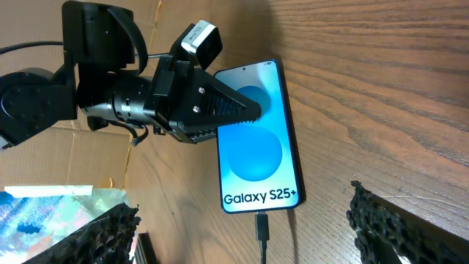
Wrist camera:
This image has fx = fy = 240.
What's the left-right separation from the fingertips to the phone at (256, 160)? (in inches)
right by 0.9 inches
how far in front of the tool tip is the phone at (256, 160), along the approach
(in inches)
roughly 4.9 inches
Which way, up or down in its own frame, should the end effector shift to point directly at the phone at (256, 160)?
down
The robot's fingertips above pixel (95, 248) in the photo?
yes
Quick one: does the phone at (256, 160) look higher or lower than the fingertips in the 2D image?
higher
